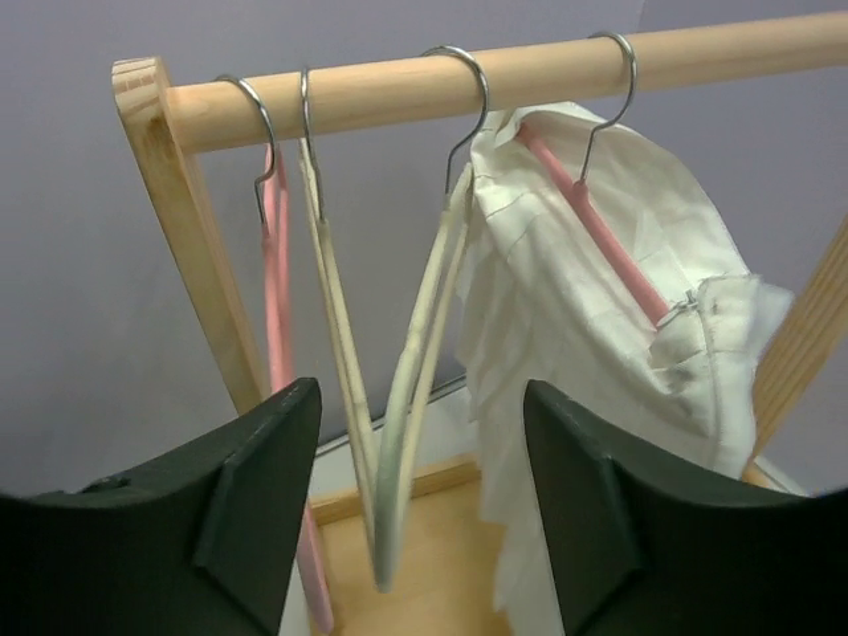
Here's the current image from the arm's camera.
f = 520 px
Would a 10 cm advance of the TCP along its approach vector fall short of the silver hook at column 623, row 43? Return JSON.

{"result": true}

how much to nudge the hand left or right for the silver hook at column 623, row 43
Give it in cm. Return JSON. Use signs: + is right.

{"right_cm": 10.2}

